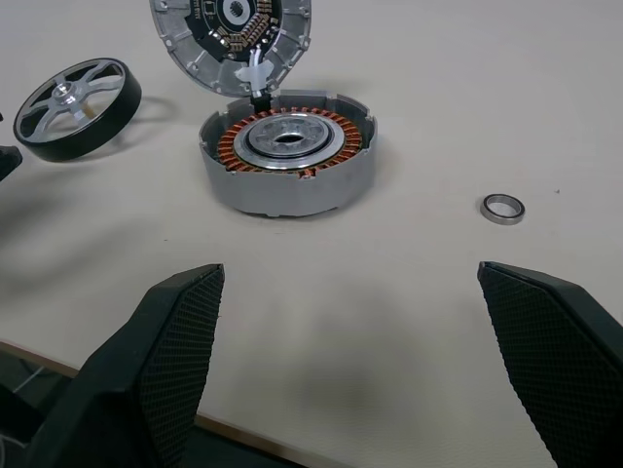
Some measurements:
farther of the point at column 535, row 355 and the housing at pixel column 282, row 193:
the housing at pixel column 282, row 193
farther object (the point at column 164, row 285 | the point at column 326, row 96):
the point at column 326, row 96
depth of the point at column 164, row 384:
6.5 cm
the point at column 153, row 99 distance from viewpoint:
29.7 cm
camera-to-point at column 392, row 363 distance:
13.5 cm
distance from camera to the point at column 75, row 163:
24.4 cm
